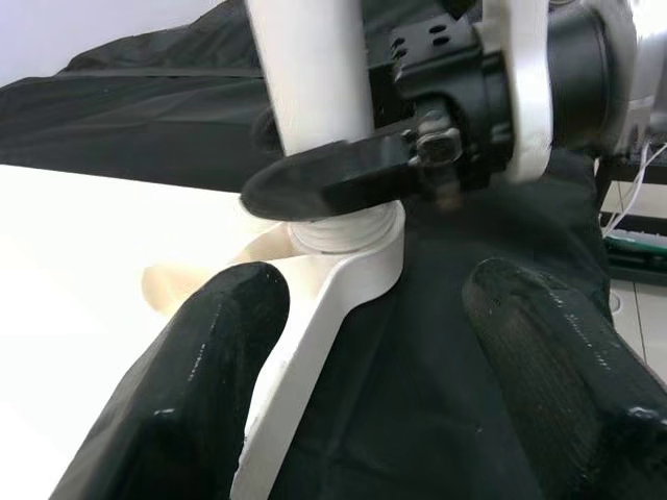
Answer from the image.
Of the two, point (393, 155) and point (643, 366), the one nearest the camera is point (643, 366).
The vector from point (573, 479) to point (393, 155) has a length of 0.11 m.
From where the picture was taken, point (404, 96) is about 0.14 m away.
